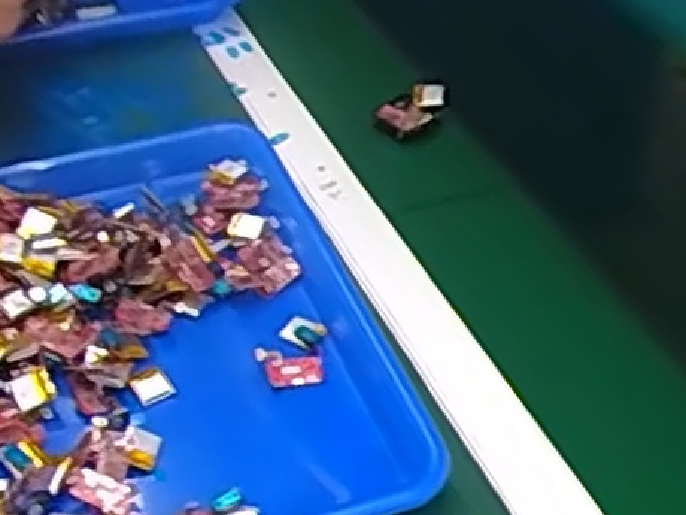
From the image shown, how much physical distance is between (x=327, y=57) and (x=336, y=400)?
3.227 ft

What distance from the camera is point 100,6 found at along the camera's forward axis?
88.3cm

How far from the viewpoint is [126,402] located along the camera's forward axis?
0.59 m

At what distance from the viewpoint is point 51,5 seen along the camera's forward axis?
90.1cm

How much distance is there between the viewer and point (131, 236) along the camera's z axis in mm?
644

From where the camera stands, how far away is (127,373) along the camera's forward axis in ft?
1.96

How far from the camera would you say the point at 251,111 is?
811 millimetres

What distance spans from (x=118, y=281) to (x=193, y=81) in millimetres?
231

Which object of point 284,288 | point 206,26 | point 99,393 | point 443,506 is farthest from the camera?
point 206,26

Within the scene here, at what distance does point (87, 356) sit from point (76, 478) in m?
0.08

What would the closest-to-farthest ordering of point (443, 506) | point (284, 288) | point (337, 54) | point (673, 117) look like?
point (443, 506) < point (284, 288) < point (337, 54) < point (673, 117)

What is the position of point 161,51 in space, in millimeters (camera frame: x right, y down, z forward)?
(-135, -154, 844)

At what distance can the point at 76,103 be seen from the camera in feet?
2.65

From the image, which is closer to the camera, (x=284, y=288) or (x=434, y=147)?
(x=284, y=288)

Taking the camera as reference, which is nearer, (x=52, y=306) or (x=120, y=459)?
(x=120, y=459)

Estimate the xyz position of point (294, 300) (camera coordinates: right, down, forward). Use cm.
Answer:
(-2.8, 2.5, 65.4)

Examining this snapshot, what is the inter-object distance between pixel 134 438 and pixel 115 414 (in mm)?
35

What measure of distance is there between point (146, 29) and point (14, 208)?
0.26 m

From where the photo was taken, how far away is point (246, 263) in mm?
666

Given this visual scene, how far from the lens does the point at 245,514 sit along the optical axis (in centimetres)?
53.3

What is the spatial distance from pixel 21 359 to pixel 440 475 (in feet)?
0.76

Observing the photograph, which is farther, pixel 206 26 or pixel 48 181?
pixel 206 26

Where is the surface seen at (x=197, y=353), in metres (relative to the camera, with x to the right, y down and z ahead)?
(-0.080, 0.052, 0.615)
